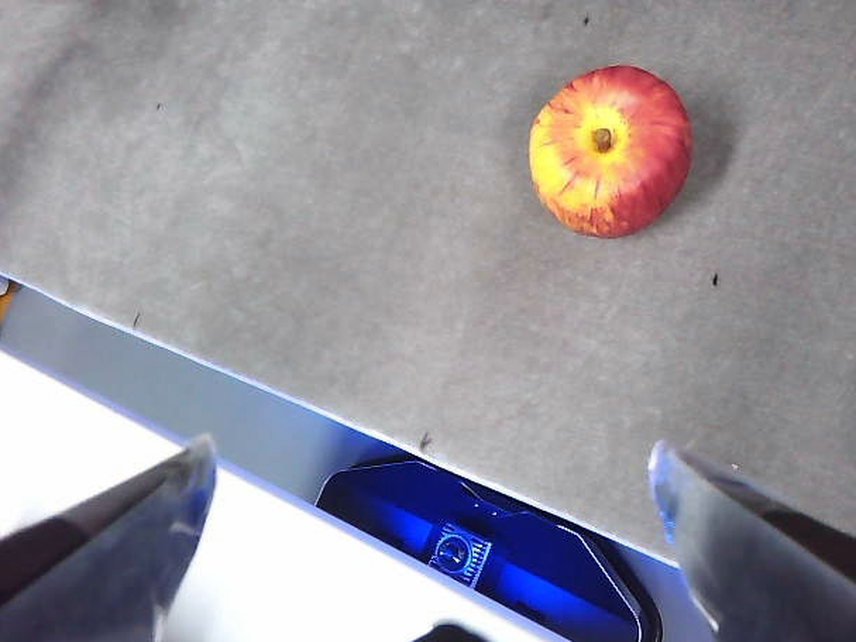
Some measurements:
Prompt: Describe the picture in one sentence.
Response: A red and yellow apple sits on a grey surface, with two gripper fingers at the bottom corners and a dark, blue-lit object beyond the surface's edge.

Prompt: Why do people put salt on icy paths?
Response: Salt lowers the freezing point of water, which helps the ice melt.

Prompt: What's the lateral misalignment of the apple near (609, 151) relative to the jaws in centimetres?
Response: 7.3 cm to the right

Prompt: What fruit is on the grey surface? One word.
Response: Apple

